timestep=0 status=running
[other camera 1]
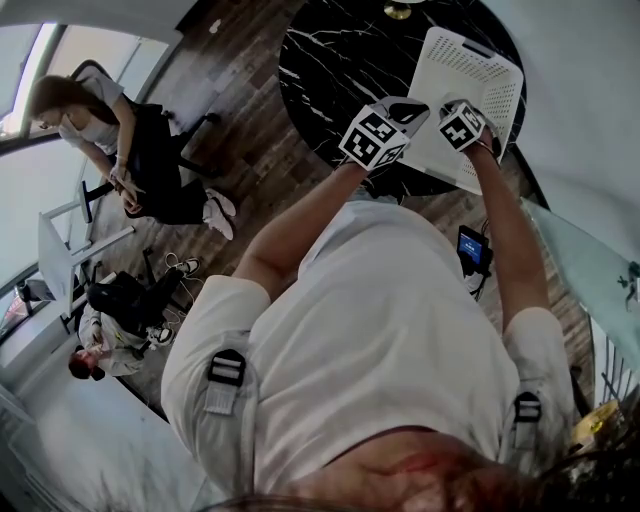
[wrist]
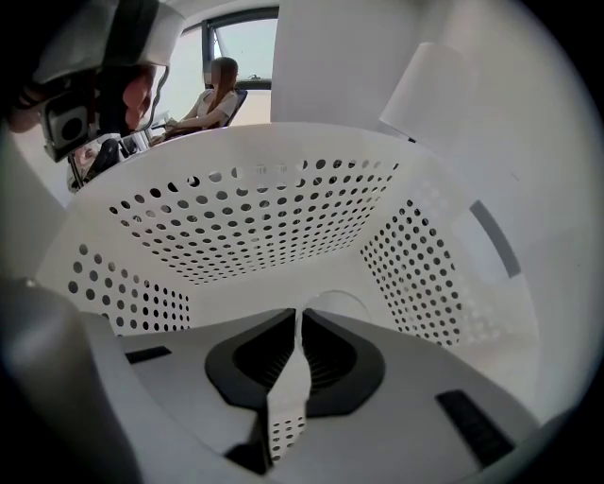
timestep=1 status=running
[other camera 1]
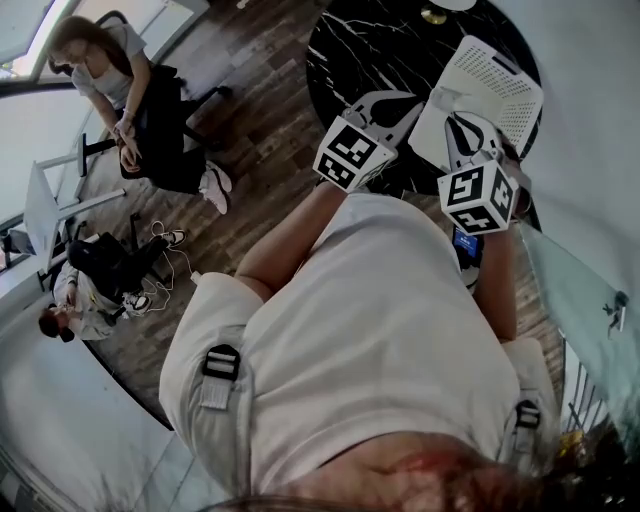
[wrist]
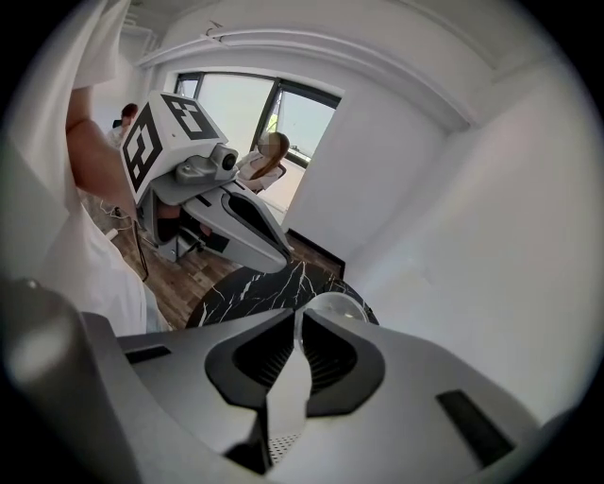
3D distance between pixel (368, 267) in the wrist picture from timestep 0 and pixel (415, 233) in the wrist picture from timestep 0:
12.1 centimeters
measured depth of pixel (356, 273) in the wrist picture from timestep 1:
148.4 centimeters
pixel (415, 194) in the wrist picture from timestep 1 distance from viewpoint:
108.3 centimeters
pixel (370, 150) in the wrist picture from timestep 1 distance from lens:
118.2 centimeters
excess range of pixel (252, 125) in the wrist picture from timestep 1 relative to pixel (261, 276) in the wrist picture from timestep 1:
105.0 centimeters
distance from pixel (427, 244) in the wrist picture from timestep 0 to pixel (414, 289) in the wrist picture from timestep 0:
7.1 centimeters
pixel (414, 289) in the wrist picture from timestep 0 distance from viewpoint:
16.8 centimeters
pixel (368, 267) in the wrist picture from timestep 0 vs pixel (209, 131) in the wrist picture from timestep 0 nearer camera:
Pixel (209, 131) in the wrist picture from timestep 0
